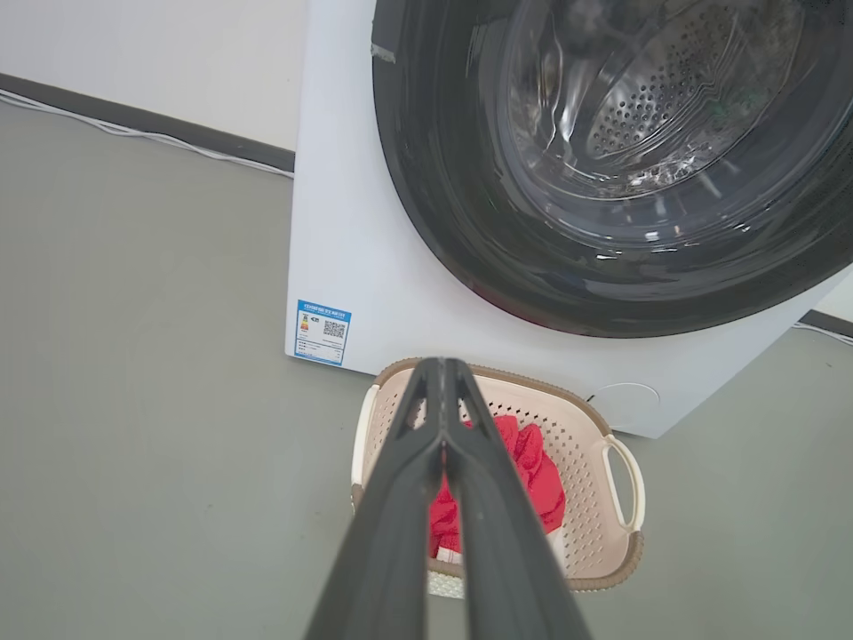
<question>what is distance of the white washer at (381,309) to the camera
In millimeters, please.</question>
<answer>The depth of the white washer at (381,309) is 534 mm.</answer>
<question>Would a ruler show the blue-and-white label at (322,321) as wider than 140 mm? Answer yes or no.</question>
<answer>No.</answer>
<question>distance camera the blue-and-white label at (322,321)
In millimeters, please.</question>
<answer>The depth at the blue-and-white label at (322,321) is 552 mm.</answer>
